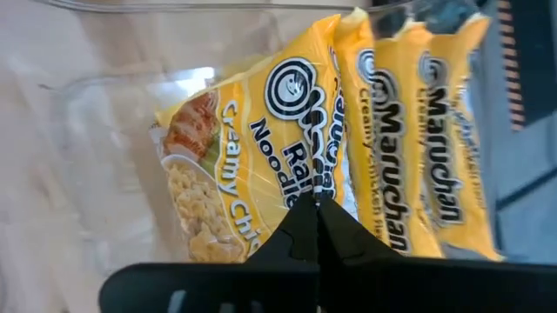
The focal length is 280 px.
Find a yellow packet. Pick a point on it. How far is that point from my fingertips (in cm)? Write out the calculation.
Where the fingertips would meet: pixel (308, 206), depth ≈ 10.9 cm
Yellow packet: pixel (453, 179), depth ≈ 14.5 cm
Forward = object depth − fingertip depth = 14.5 − 10.9 = 3.6 cm
Right of the fingertips ≈ 7.9 cm
Down from the fingertips ≈ -0.8 cm
Straight-line distance = √(forward² + right² + down²) = √(3.6² + 7.9² + (-0.8)²) = 8.7 cm
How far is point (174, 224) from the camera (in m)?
0.208
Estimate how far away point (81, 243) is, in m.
0.187
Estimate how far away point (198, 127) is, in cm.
12.8
